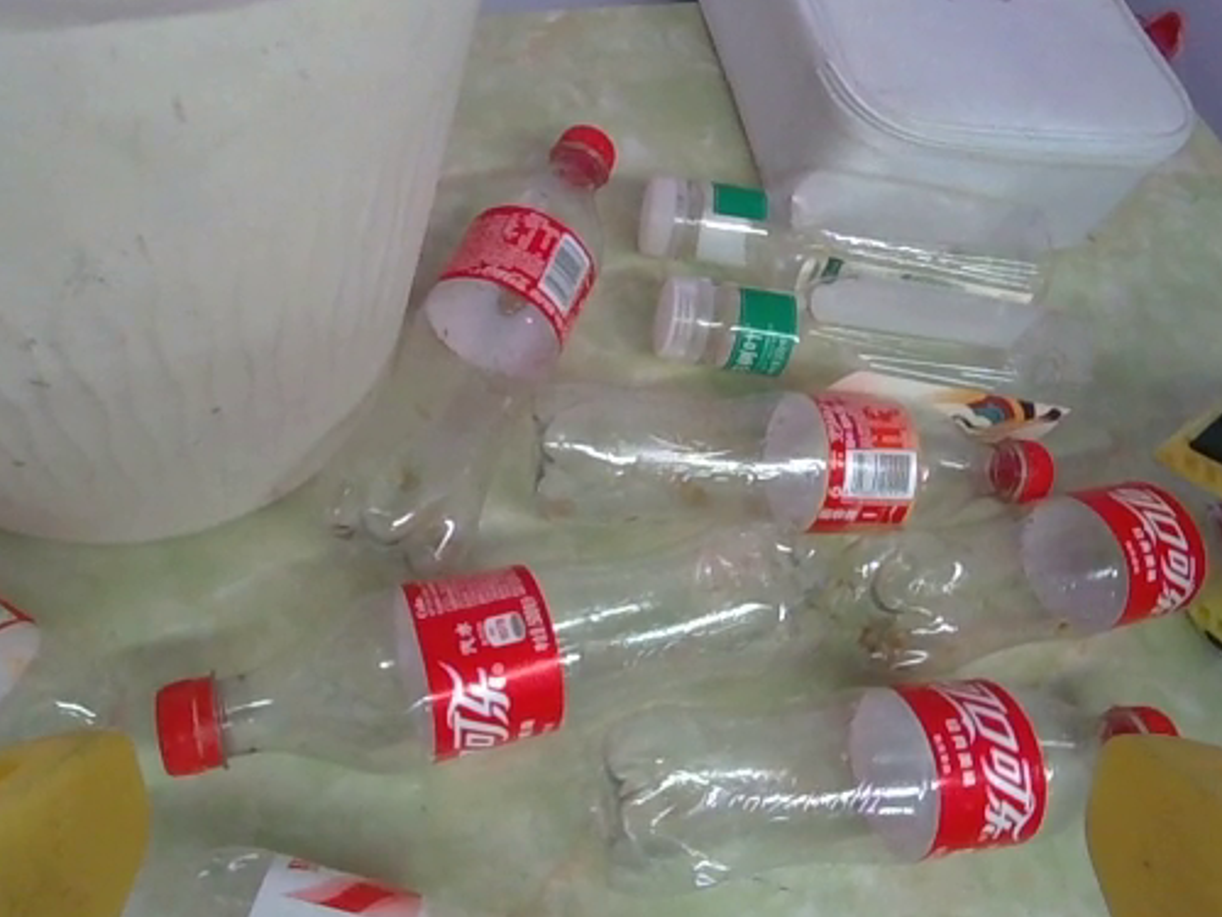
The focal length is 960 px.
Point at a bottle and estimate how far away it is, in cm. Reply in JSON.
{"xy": [922, 771], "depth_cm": 34.0}
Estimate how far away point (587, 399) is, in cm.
39.7
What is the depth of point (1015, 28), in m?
0.530
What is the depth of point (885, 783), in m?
0.340
